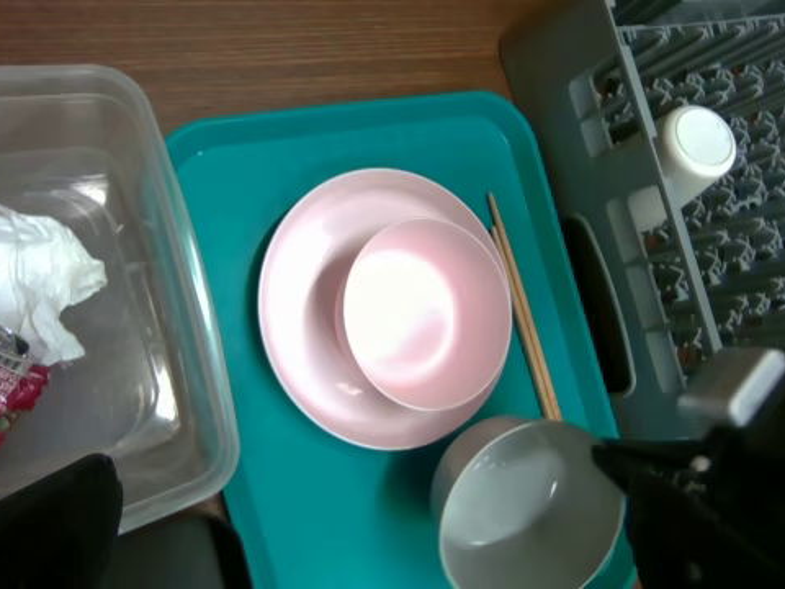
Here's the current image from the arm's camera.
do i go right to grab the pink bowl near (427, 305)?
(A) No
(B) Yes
B
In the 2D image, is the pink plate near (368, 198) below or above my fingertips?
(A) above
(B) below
A
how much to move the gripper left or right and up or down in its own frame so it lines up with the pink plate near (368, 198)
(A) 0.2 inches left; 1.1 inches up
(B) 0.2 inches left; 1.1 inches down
B
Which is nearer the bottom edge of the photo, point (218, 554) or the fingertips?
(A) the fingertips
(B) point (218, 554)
B
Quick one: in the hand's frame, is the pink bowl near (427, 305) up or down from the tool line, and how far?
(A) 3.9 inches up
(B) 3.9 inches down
B
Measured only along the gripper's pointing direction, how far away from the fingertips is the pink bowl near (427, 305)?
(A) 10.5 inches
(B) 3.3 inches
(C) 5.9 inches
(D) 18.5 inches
A
